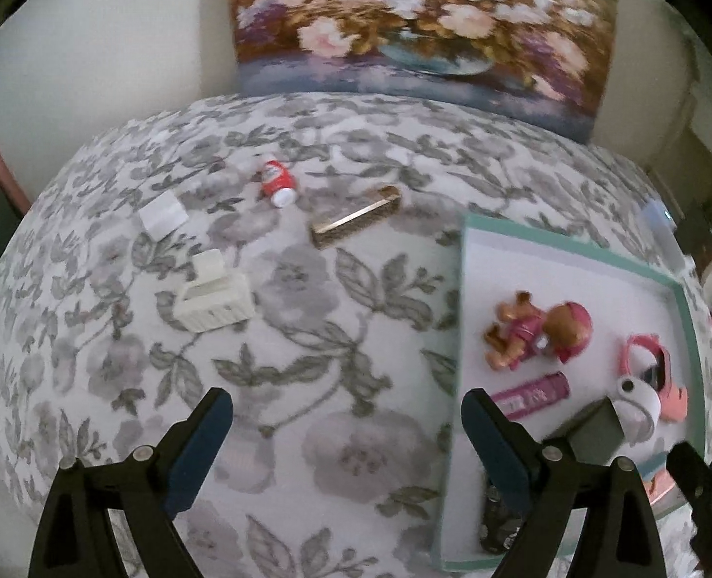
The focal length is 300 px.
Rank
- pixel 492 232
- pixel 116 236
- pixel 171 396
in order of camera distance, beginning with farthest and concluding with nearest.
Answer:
pixel 116 236 > pixel 492 232 > pixel 171 396

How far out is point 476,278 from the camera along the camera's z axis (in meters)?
0.214

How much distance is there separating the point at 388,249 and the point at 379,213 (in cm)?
3.3

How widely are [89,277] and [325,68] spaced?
42.8 cm

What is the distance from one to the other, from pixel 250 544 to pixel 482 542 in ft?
0.462

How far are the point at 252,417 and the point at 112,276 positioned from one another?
210mm

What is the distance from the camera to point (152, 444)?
0.151 metres

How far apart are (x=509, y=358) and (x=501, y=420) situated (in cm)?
9.2

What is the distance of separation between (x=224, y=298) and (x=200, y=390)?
0.066 meters

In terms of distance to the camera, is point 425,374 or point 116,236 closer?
point 425,374

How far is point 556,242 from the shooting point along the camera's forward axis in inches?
8.28

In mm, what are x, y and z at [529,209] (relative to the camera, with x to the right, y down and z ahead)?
(176, -83, 259)

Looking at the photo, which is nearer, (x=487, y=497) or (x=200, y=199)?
(x=487, y=497)

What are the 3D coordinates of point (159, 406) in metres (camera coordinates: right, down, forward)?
(-0.140, 0.081, 0.166)

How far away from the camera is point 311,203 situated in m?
0.258

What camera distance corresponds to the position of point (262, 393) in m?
0.175

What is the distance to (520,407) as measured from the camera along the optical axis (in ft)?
0.504

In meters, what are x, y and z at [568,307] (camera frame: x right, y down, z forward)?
(0.141, 0.010, 0.161)

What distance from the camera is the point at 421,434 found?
0.162 meters

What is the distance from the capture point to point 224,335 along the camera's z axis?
19.6 cm

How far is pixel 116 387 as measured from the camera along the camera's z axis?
0.560 feet

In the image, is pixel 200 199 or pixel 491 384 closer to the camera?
pixel 491 384

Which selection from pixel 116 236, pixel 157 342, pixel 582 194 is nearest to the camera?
pixel 157 342
